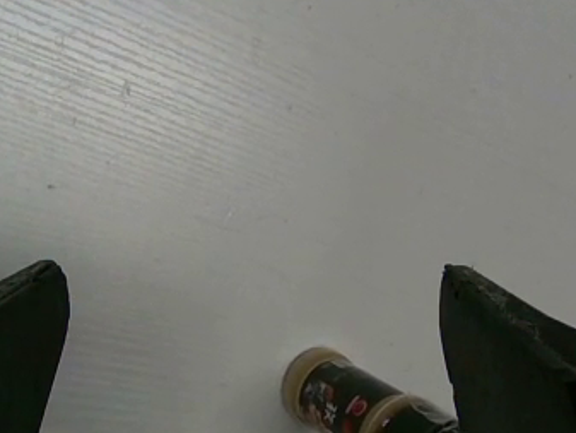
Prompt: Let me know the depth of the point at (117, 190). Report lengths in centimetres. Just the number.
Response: 28.9

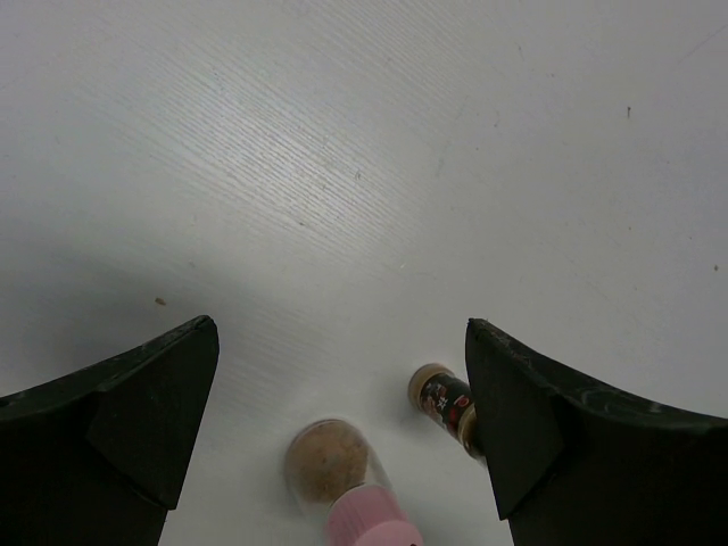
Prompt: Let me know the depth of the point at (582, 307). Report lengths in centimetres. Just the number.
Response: 39.9

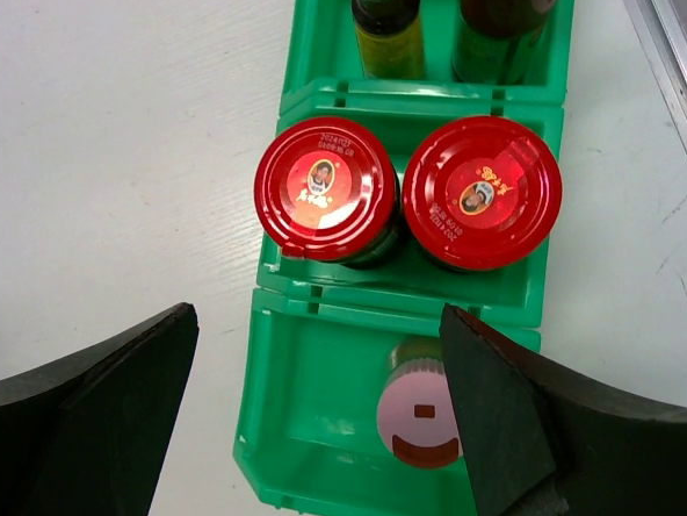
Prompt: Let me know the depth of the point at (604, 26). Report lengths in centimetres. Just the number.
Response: 32.1

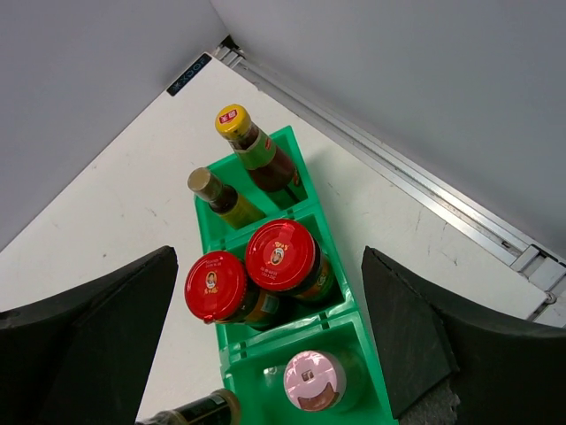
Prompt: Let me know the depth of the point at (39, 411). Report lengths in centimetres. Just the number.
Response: 7.1

